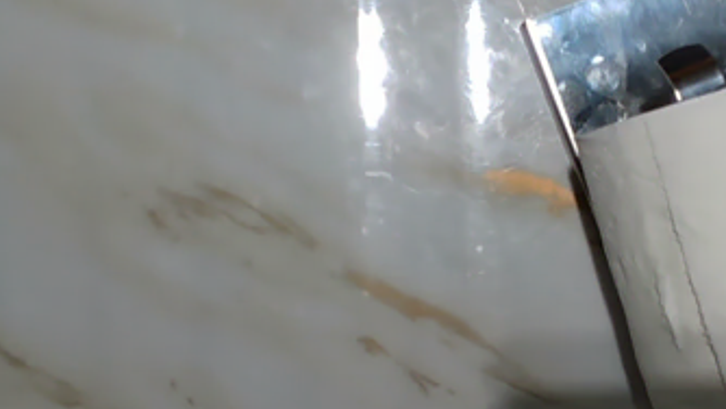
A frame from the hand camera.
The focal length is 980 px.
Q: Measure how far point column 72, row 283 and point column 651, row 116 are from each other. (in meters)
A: roughly 0.263 meters
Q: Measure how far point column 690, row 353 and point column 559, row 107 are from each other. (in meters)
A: roughly 0.136 meters
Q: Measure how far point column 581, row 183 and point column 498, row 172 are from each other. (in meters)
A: roughly 0.036 meters
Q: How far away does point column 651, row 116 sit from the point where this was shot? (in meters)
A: roughly 0.318 meters
